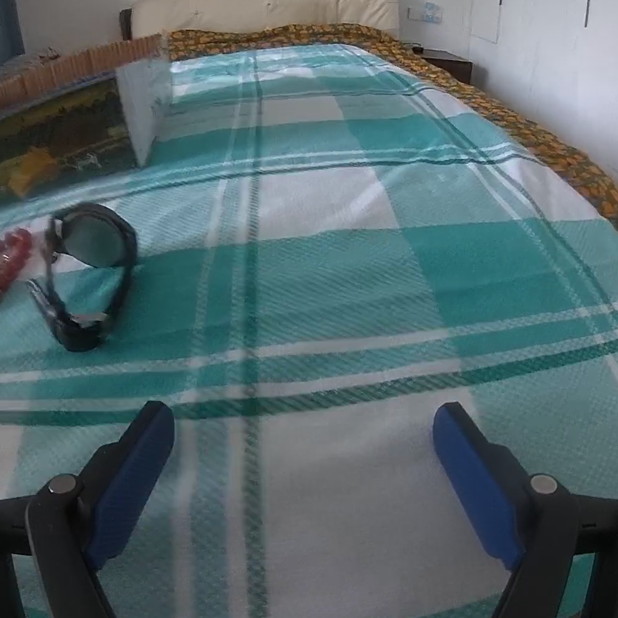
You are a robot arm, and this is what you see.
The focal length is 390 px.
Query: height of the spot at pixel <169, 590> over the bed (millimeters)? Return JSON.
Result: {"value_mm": 0}
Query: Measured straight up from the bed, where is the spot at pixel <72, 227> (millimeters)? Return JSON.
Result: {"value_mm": 31}
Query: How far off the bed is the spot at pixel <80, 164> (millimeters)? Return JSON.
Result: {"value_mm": 18}
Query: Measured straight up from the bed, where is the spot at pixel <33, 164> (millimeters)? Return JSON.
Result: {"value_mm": 32}
